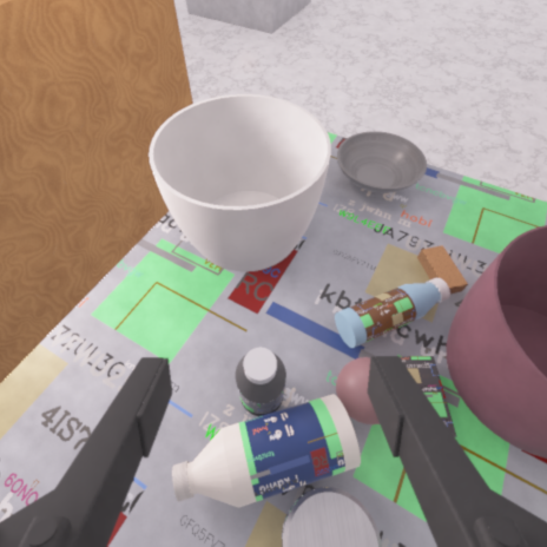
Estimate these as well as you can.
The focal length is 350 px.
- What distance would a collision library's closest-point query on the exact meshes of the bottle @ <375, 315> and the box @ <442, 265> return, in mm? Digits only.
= 8
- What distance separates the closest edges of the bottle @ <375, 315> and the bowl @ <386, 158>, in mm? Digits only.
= 151
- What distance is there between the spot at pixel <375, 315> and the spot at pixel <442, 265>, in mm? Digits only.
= 143
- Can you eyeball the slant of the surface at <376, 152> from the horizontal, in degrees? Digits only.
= 40
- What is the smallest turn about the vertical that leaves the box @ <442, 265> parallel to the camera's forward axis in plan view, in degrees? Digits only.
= 15
